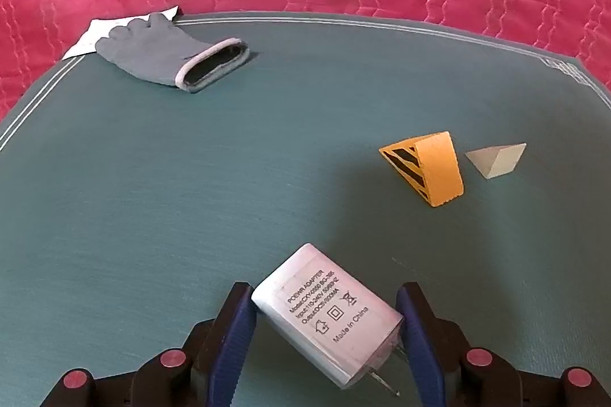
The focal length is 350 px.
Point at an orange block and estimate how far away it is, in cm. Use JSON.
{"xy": [427, 161], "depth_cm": 20.3}
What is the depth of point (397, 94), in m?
0.295
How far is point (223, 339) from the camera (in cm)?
8.6
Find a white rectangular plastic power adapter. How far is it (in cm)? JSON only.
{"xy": [344, 329], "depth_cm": 10.2}
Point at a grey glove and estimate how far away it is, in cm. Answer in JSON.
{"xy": [154, 51], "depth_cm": 29.2}
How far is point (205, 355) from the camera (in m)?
0.078
